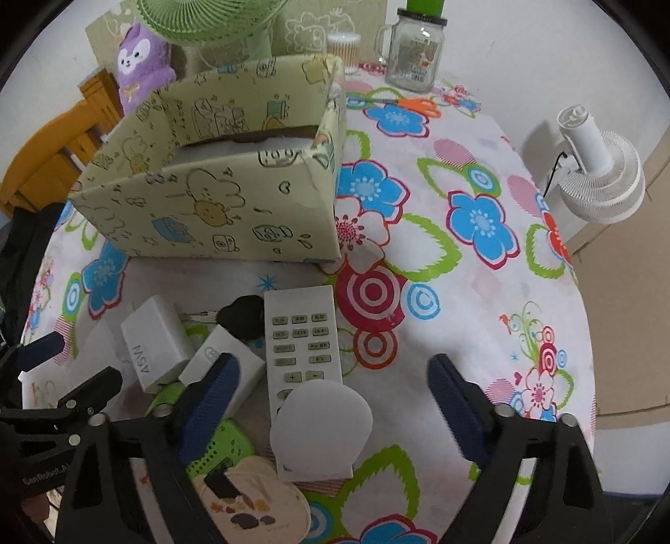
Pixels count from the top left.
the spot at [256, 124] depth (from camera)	0.211 m
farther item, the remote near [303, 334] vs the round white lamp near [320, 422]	The remote
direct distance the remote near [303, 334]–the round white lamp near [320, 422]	0.052 m
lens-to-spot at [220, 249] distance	0.164 m
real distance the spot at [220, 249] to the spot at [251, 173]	0.081 m
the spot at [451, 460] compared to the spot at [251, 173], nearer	The spot at [251, 173]
